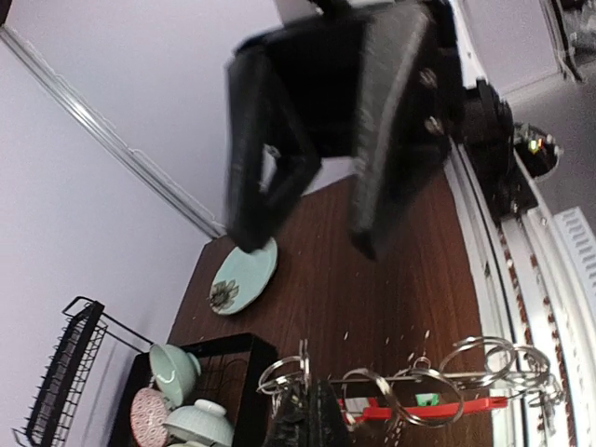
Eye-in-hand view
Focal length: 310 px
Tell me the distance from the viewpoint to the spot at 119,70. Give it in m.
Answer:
0.579
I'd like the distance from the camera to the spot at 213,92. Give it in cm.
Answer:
61.7
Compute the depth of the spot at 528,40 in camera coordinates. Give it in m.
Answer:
0.412
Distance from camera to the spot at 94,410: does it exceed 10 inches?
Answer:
yes
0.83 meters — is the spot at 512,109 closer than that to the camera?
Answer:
yes
